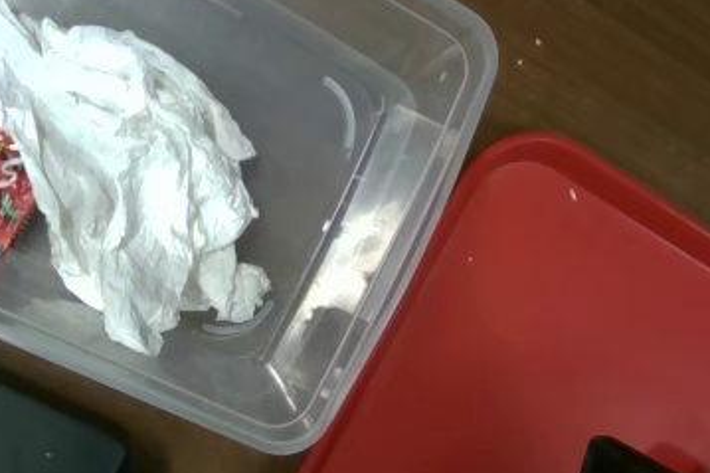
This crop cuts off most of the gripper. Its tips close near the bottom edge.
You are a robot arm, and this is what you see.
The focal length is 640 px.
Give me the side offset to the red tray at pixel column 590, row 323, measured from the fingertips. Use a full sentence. Taken left-right from the claw, the red tray is located 182 mm to the right.
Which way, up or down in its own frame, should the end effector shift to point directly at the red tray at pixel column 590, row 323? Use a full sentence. In the gripper's own frame, the vertical direction toward the red tray at pixel column 590, row 323 is down.
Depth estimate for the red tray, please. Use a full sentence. From the viewpoint of this photo, the red tray is 365 mm away.
